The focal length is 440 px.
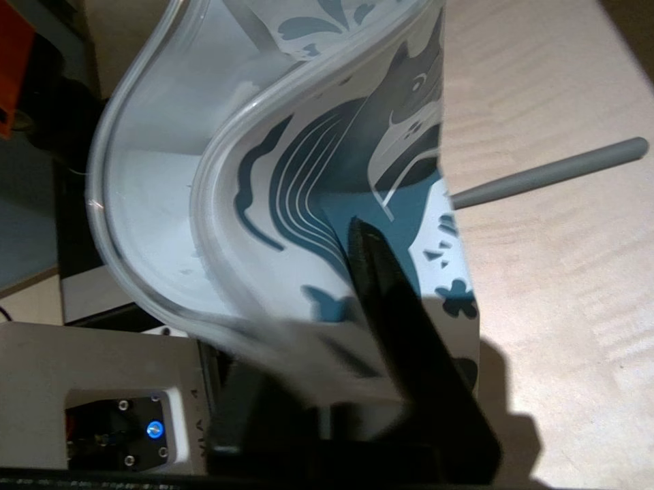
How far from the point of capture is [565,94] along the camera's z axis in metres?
0.259

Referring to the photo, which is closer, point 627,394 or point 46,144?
point 627,394

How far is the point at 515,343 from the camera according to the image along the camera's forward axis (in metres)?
0.231

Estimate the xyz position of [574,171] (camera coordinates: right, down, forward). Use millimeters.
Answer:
(130, -39, 241)

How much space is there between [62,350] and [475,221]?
25.6 cm

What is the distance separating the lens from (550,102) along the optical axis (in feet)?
0.852

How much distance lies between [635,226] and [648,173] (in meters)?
0.030

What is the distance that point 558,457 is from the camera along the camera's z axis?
21.3 centimetres

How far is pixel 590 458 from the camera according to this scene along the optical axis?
0.210m

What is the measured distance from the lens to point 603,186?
0.790 ft

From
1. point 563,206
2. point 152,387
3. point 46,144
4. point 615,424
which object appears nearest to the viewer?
point 615,424

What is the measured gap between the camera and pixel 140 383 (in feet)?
1.077

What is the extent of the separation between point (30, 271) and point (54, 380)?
120.0 cm

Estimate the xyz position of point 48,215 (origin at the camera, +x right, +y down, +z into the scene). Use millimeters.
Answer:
(-666, -72, 998)

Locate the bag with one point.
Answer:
[263,177]

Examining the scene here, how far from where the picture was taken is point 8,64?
1.082 ft

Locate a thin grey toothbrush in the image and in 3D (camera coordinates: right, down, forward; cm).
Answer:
(549, 173), at (11.8, -3.8, 24.3)

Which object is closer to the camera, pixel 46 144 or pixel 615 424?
pixel 615 424
